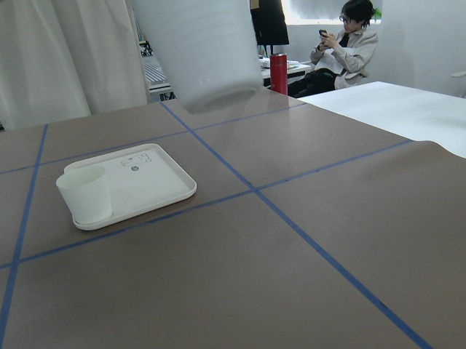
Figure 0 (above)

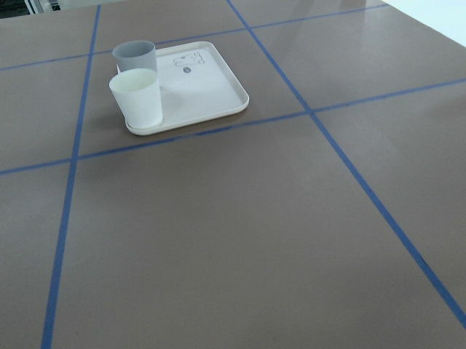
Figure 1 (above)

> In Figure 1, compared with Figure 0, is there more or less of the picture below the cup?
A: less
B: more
B: more
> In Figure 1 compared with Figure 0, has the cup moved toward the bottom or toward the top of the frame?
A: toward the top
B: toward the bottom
A: toward the top
